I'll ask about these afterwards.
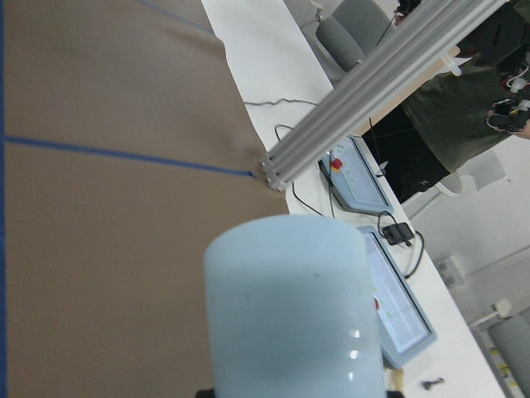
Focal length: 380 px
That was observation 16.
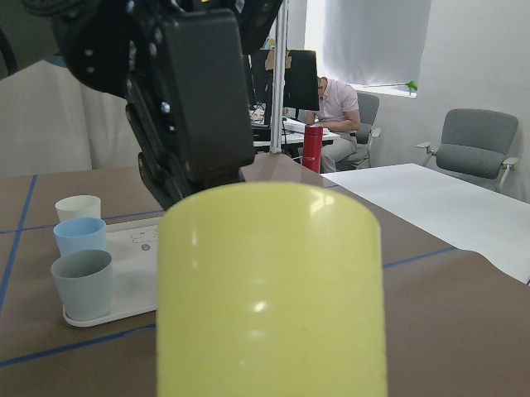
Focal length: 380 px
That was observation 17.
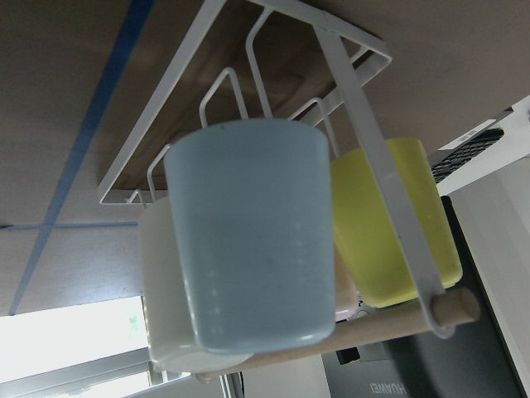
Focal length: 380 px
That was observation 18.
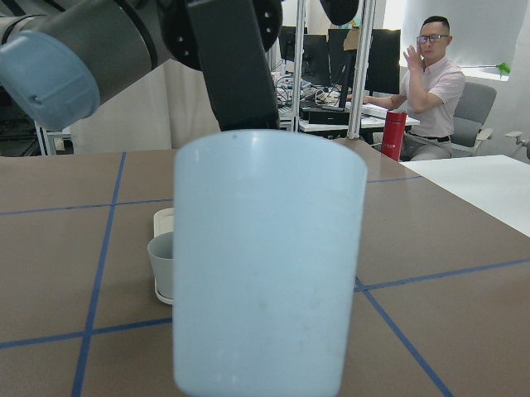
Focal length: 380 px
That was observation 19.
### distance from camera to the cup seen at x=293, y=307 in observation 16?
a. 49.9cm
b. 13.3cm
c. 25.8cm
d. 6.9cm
b. 13.3cm

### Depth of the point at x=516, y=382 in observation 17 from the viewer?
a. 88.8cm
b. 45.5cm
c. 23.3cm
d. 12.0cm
b. 45.5cm

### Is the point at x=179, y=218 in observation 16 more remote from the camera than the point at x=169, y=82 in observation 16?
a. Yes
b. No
b. No

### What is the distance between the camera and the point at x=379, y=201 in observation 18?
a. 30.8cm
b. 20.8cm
b. 20.8cm

